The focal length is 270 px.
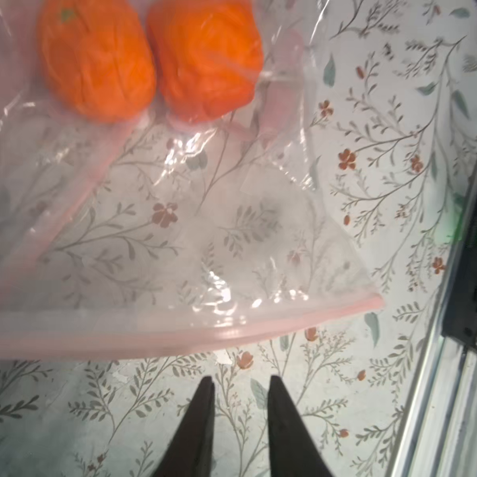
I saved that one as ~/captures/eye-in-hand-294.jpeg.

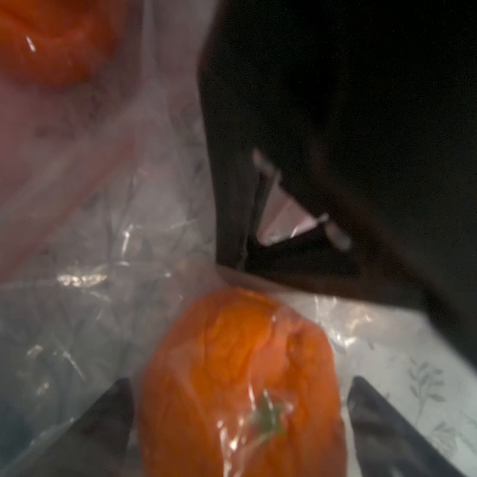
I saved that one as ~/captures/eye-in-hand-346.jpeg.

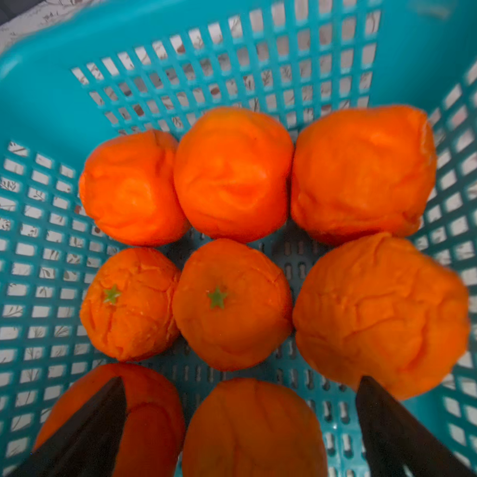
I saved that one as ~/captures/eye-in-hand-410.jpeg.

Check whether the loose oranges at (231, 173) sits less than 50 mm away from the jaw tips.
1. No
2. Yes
1.
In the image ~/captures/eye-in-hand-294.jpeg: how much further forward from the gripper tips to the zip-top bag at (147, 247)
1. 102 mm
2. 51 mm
1.
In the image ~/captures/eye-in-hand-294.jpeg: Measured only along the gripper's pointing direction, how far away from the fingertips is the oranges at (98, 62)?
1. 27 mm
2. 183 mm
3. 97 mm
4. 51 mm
3.
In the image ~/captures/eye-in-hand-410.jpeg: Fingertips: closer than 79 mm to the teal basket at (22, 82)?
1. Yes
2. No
2.
